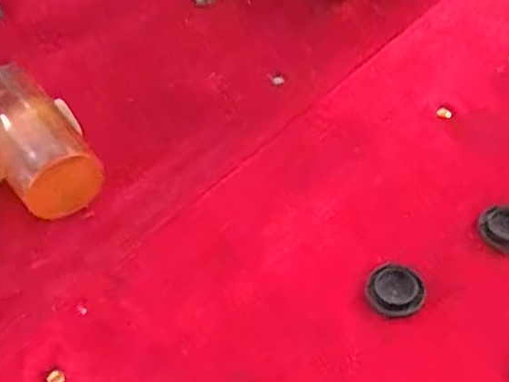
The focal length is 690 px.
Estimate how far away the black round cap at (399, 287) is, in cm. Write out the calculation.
Endpoints: (365, 290), (426, 290)
True size ≈ 3.5 cm
Apparent size = 426 - 365 = 61 px
Depth = focal length * true size / apparent size = 690 * 3.5 / 61 = 39.6 cm
